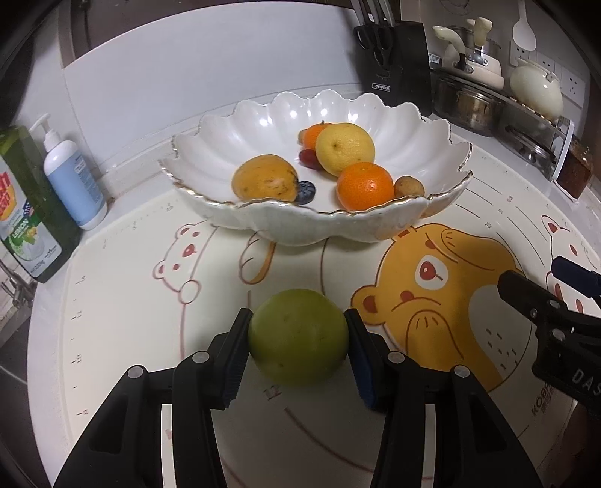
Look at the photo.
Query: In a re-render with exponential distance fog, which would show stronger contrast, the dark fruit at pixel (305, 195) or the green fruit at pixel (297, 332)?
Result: the green fruit
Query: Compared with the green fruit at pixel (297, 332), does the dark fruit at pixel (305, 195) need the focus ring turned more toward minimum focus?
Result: no
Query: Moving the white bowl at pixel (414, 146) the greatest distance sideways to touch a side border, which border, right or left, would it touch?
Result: left
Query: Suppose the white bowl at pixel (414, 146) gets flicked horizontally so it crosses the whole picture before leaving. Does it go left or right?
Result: left
